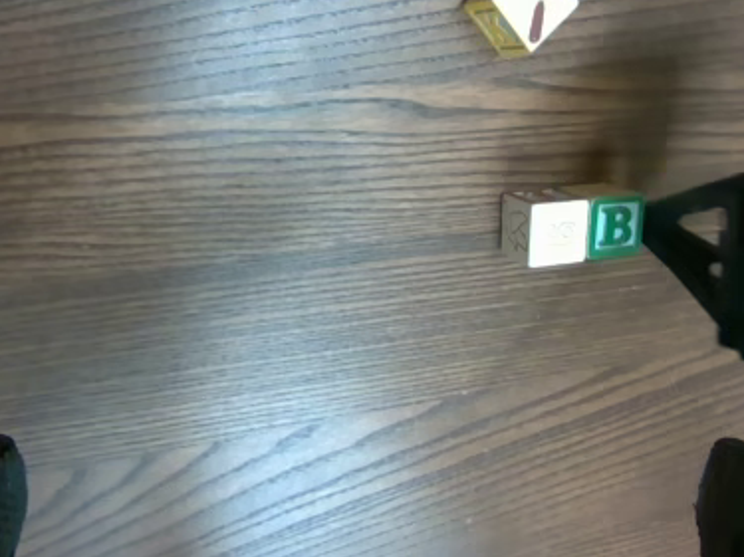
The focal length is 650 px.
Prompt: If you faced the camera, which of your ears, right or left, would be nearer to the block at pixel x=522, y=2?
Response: left

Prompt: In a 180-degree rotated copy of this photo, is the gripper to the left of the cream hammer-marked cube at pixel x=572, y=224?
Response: no

